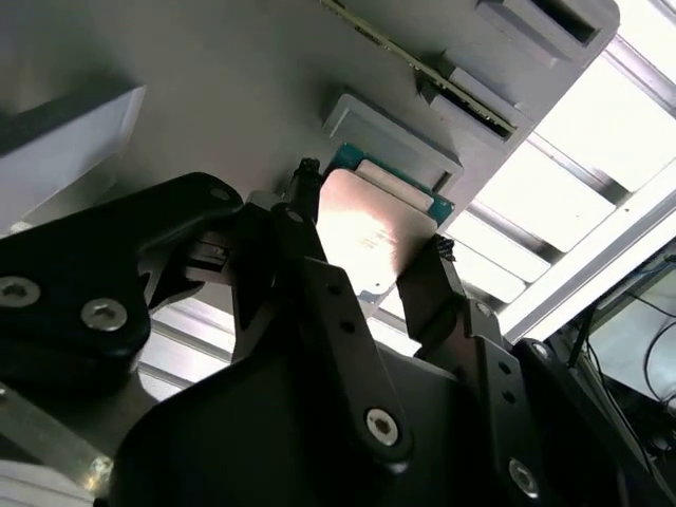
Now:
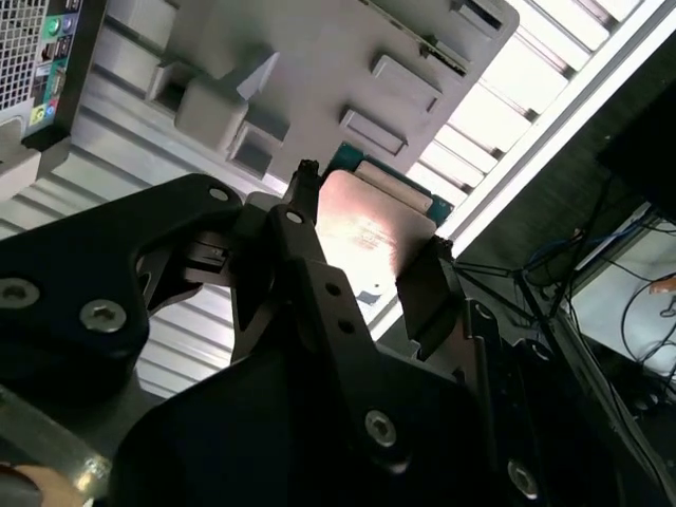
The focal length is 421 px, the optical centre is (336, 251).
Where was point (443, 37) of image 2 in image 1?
[464, 59]
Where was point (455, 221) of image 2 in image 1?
hidden
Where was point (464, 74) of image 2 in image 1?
[508, 134]
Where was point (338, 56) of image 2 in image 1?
[261, 95]
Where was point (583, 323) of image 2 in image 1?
[603, 363]
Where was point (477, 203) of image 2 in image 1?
[512, 324]
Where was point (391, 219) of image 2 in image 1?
moved
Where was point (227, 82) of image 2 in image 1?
out of view
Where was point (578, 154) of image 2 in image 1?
hidden
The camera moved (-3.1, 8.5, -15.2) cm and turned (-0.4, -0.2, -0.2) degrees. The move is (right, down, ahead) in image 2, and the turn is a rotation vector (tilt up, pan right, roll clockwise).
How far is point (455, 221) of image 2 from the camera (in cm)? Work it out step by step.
Same point in image 1: hidden, so can't triangulate
Depth by eye ≈ 40.2 cm
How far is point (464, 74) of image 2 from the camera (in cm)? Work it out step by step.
Same point in image 1: (508, 134)
Lens distortion: small
With the camera's turn undone = (508, 134) rotated by (0.4, 0.2, 0.2) degrees = (510, 131)
Disparity in y = 131 - 74 = 57 px
Pixels from centre = 131 - 251 = -120 px
Depth = (focal length · move down - pixels from centre · move ahead) / disparity = (421 · 8.5 - (-120) · (-15.2)) / 57 = (3578.5 - 1824) / 57 = 1754.5 / 57 = 30.8 cm
